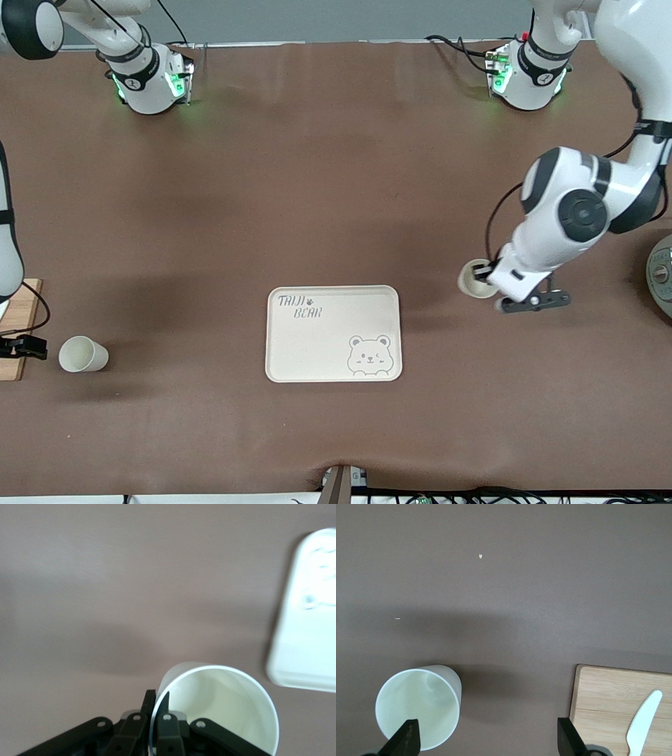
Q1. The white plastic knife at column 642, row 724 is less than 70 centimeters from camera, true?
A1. yes

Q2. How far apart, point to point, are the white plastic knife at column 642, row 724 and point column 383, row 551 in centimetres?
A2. The distance is about 37.6 centimeters.

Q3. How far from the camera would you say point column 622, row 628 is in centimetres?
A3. Depth: 29.2 centimeters.

